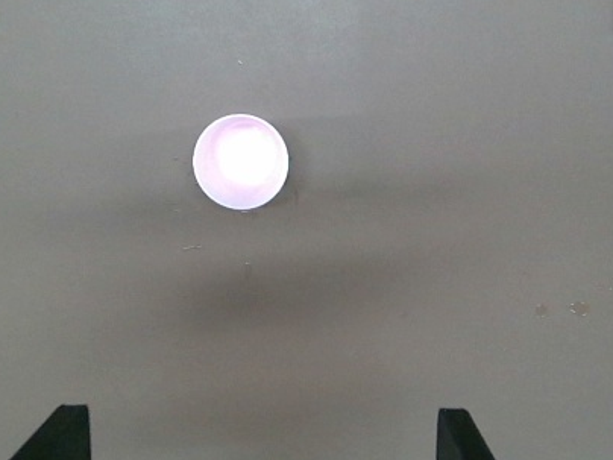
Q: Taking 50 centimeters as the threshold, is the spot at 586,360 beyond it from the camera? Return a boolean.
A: True
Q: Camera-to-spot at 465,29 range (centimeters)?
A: ~52.9 centimeters.
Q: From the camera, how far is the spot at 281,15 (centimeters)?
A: ~51.9 centimeters.
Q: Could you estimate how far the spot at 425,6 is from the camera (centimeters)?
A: ~52.2 centimeters.
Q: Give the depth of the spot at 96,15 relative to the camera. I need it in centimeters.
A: ~51.2 centimeters.
